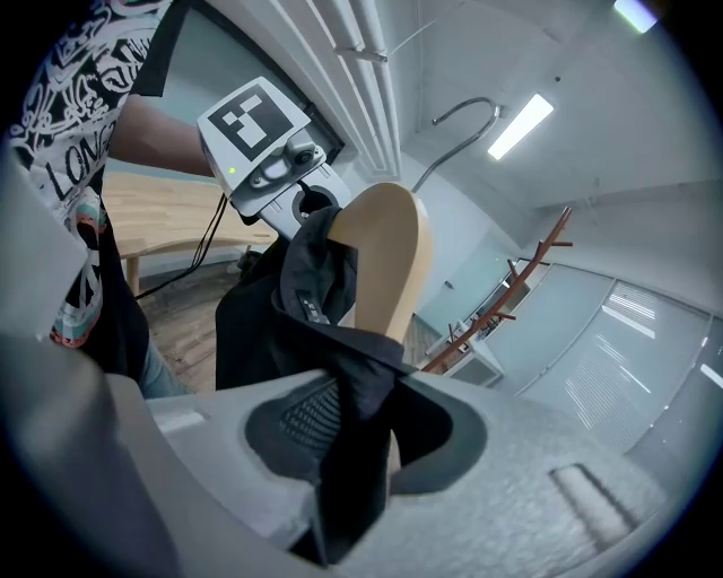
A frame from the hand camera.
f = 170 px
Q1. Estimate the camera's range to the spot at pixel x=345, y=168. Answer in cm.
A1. around 220 centimetres

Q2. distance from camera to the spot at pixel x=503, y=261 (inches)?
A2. around 110 inches

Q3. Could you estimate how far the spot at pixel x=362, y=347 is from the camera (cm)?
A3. around 9 centimetres

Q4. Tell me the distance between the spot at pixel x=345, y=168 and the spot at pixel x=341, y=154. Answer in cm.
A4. around 25 centimetres

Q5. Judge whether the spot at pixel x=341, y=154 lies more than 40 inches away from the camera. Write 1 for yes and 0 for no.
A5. 1

